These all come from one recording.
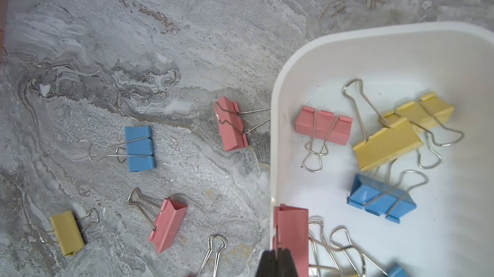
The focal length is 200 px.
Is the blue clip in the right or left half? left
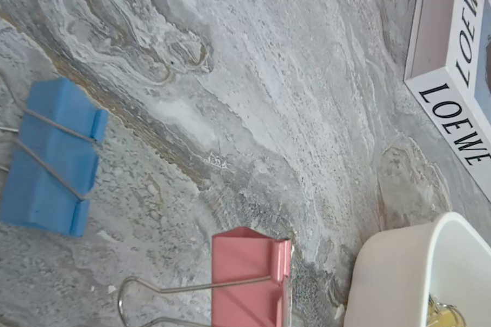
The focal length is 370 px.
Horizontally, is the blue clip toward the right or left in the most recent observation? left
